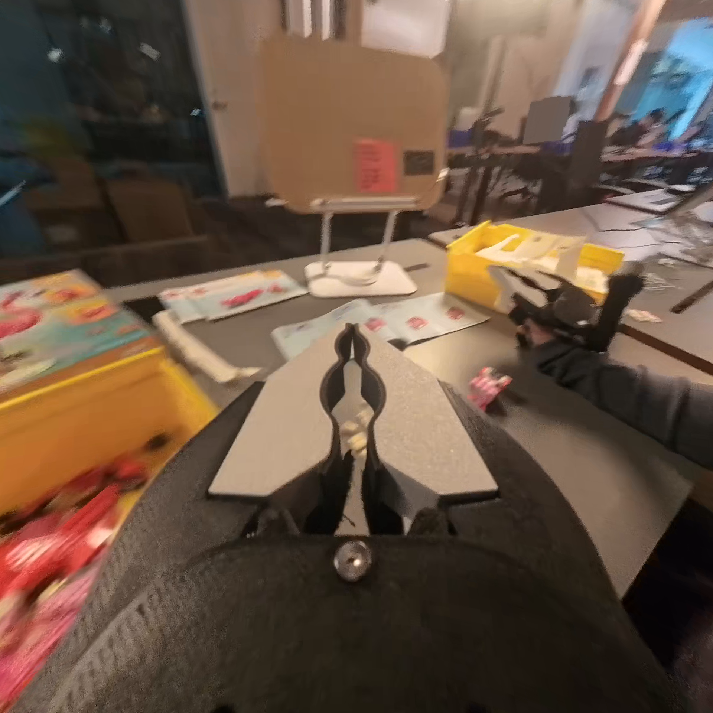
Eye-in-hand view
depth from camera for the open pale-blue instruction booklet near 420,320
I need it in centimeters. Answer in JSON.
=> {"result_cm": 55.7}
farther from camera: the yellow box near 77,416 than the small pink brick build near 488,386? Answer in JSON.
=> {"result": false}
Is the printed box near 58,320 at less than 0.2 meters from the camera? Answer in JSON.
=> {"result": false}
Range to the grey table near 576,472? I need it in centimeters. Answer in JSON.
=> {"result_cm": 33.8}
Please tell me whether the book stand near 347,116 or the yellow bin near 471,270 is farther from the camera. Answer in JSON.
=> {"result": "yellow bin"}
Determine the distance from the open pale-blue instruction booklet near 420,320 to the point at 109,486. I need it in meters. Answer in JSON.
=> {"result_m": 0.485}
